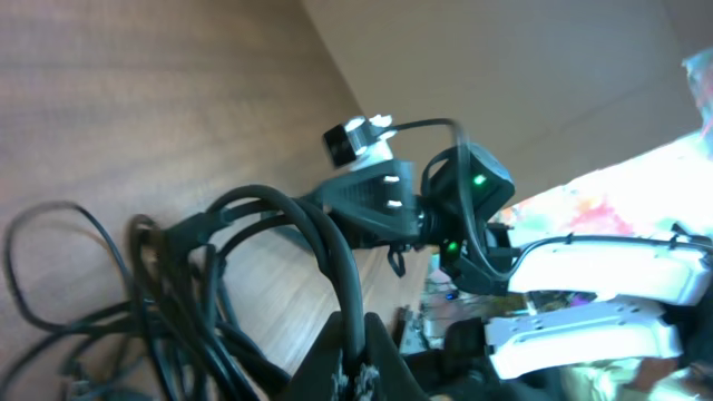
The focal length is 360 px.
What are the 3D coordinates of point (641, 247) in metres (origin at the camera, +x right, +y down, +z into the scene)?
(0.283, 0.046, 0.356)

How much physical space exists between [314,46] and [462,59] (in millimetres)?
346

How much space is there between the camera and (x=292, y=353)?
40.4 centimetres

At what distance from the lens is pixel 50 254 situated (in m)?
0.250

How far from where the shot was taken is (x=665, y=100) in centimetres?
76.4

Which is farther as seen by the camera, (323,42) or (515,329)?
(323,42)

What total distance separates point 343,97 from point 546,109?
1.546ft

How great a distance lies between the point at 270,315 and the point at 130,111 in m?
0.254

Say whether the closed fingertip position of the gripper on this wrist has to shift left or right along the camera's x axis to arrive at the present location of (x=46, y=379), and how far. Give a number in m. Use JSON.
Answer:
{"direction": "left", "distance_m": 0.192}

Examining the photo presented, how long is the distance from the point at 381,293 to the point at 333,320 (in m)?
0.566

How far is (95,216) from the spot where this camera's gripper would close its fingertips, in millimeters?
282

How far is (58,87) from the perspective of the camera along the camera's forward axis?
30.2 cm

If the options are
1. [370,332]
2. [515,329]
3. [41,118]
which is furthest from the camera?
[515,329]

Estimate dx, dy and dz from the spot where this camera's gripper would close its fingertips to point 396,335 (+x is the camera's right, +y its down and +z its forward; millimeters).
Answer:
(68, 197, 525)

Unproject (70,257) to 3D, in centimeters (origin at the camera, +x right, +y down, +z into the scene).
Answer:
(-20.8, 4.1, 26.0)

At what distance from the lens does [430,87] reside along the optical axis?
87.6 centimetres

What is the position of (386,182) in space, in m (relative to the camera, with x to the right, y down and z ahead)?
(0.022, -0.015, 0.281)

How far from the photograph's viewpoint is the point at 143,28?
1.347 feet

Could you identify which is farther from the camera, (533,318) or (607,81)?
(607,81)

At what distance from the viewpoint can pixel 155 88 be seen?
0.391 meters

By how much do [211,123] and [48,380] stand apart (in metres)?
0.304

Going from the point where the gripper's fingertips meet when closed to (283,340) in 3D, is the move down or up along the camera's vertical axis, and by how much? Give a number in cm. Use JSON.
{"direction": "down", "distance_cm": 12.1}

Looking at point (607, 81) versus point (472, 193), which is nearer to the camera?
point (472, 193)

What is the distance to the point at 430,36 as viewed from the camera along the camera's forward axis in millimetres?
833

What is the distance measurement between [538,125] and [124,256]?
2.801ft

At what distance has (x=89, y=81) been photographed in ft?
1.076

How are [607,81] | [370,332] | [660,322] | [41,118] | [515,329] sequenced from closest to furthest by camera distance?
[370,332] → [41,118] → [660,322] → [515,329] → [607,81]
